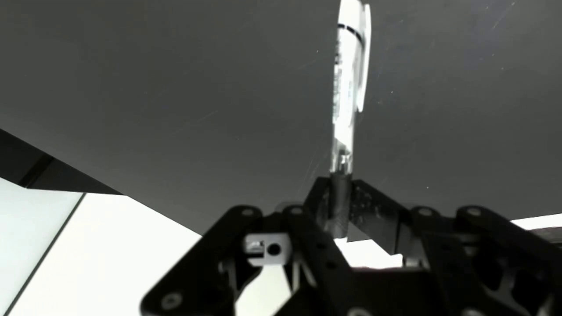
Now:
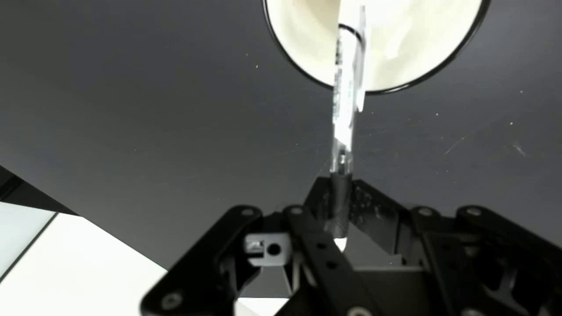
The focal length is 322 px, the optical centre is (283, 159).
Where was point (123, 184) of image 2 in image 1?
[140, 138]
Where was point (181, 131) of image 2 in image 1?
[191, 59]
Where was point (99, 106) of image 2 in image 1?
[102, 43]
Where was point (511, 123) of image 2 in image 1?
out of view
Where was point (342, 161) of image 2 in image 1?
moved
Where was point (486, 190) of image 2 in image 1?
[539, 75]
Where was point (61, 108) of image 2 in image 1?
[64, 53]
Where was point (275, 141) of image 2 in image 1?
[294, 53]
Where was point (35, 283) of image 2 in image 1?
[73, 261]
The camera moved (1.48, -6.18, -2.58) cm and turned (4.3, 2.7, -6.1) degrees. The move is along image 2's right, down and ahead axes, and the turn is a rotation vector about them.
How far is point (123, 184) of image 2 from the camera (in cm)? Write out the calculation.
Same point in image 1: (140, 138)
Lens distortion: small
With the camera's turn undone = (140, 138) rotated by (-4.3, -2.7, 6.1) degrees = (124, 146)
Disparity in y = 146 − 184 = -38 px
Pixels from centre = 146 − 159 = -13 px
Depth = (focal length × move down − pixels from centre × move ahead) / disparity = (322 × (-6.18) − (-13) × (-2.58)) / (-38) = (-1989.96 − 33.54) / (-38) = -2023.5 / (-38) = 53.2 cm
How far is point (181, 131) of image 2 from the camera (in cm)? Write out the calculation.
Same point in image 1: (191, 59)
Lens distortion: small
With the camera's turn undone = (191, 59) rotated by (-4.3, -2.7, 6.1) degrees = (186, 74)
Disparity in y = 74 − 131 = -57 px
Pixels from centre = 74 − 159 = -85 px
Depth = (focal length × move down − pixels from centre × move ahead) / disparity = (322 × (-6.18) − (-85) × (-2.58)) / (-57) = (-1989.96 − 219.3) / (-57) = -2209.26 / (-57) = 38.8 cm
